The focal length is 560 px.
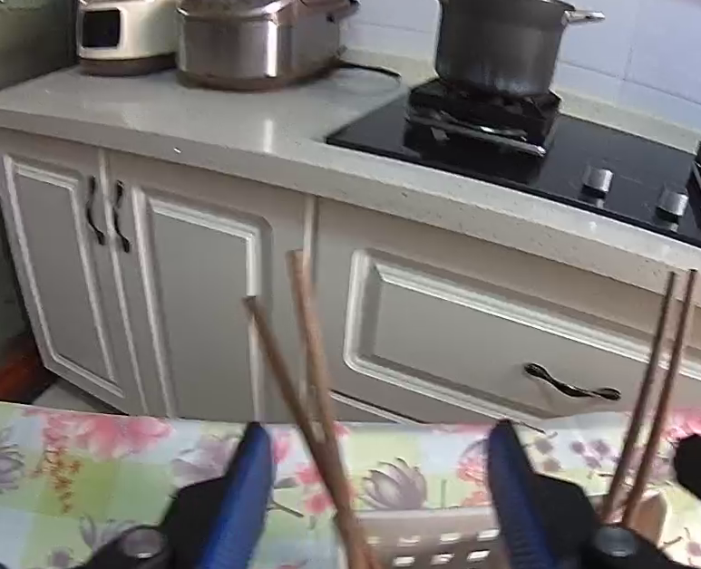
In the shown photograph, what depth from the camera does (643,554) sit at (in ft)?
0.220

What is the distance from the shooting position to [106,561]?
0.068m

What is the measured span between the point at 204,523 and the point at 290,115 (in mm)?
781

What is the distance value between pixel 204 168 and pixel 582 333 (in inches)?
20.62

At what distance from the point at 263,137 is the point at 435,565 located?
0.608m

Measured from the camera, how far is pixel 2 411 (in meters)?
0.399

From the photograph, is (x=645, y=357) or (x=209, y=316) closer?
(x=645, y=357)

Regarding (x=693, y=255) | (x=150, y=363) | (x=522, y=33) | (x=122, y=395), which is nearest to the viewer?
(x=693, y=255)

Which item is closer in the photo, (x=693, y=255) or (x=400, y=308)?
(x=693, y=255)

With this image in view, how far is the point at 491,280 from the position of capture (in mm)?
646

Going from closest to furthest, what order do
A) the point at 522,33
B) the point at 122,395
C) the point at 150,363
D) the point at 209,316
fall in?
1. the point at 522,33
2. the point at 209,316
3. the point at 150,363
4. the point at 122,395

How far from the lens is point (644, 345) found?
0.602 meters

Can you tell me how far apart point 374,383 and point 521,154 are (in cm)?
38.7

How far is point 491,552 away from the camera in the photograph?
21.9cm

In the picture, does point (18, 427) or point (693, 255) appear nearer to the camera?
point (18, 427)

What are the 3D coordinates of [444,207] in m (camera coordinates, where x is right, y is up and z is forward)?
(0.103, 0.085, 0.603)

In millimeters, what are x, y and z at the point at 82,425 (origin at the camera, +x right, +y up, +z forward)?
(-215, -110, 400)

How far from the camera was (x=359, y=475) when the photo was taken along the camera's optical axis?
391 mm

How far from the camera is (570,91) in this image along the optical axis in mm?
1011

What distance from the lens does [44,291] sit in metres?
1.091

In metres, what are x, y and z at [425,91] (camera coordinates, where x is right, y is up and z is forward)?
(0.108, 0.283, 0.779)

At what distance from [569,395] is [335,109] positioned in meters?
0.545

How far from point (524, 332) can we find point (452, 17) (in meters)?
0.451
